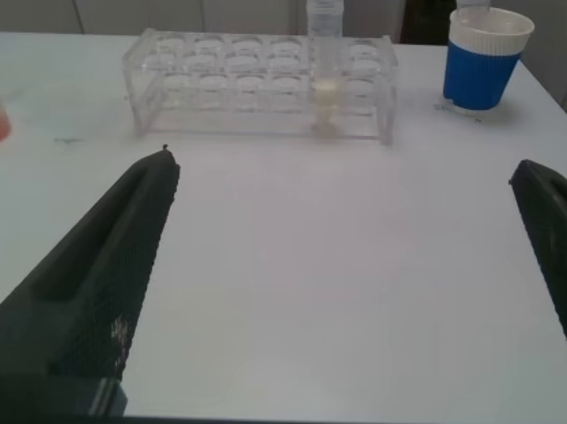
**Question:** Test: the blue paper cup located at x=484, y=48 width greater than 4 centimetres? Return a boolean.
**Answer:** true

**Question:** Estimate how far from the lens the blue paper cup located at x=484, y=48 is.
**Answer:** Seen from the camera, the blue paper cup located at x=484, y=48 lies at a depth of 40.4 centimetres.

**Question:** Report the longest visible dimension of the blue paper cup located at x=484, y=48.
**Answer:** The overall length of the blue paper cup located at x=484, y=48 works out to 9.8 centimetres.

